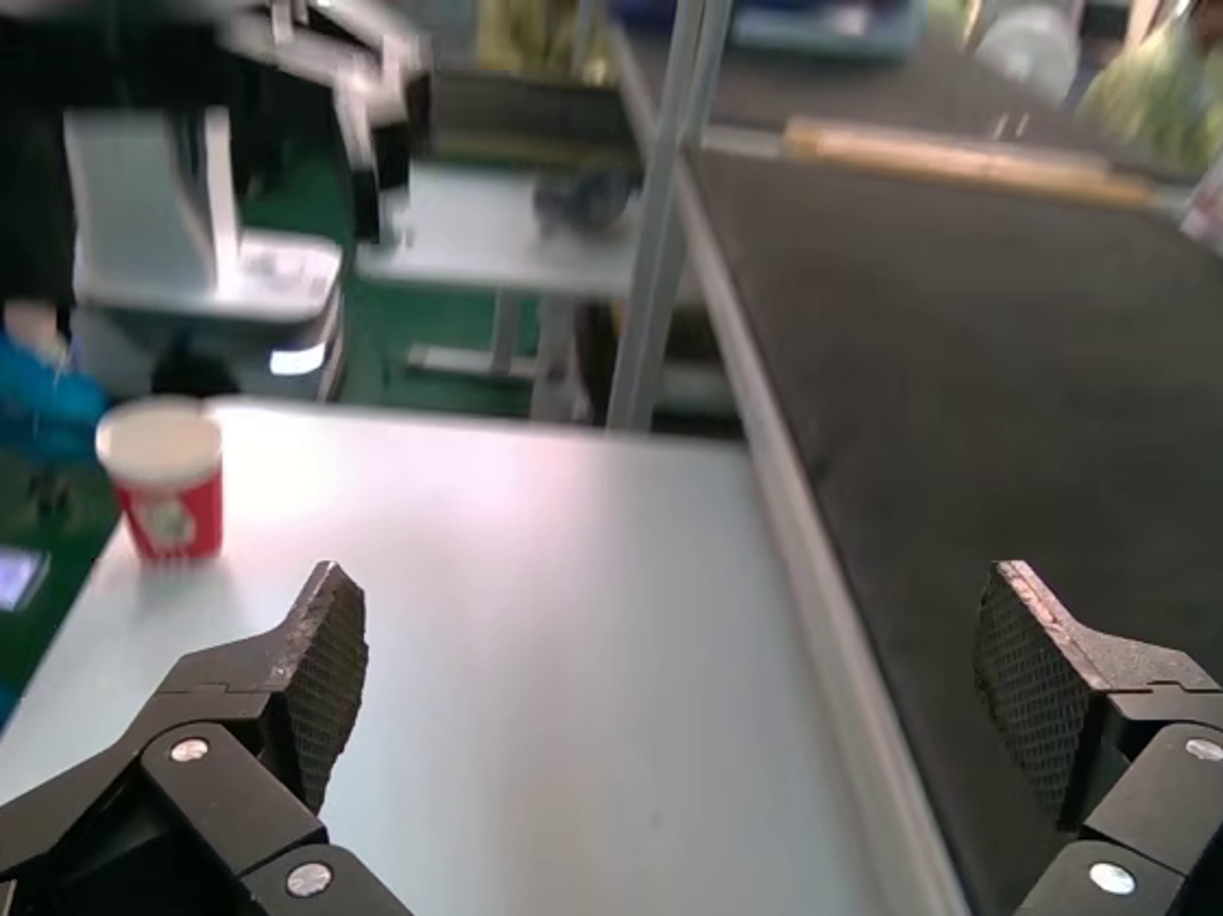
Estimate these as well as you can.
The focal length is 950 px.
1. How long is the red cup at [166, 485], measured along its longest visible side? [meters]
0.116 m
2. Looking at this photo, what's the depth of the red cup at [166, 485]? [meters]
0.646 m
